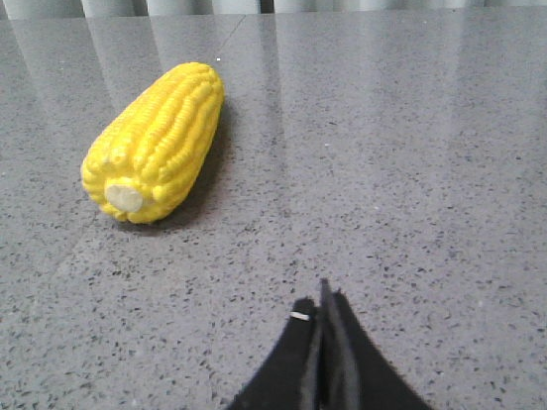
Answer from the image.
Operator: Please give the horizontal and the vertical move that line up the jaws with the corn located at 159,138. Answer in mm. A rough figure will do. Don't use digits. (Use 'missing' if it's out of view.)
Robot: Seventy-nine millimetres to the left; sixteen millimetres up.
